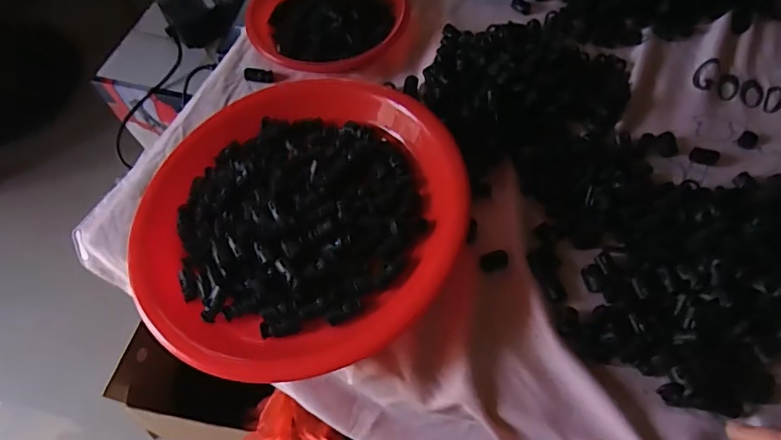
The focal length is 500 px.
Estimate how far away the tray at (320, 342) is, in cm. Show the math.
Edges: (130, 230), (468, 230)
Actual size ≈ 26.7 cm
Apparent size = 468 - 130 = 338 px
Distance from the camera = focal length * actual size / apparent size = 500 * 26.7 / 338 = 39.5 cm
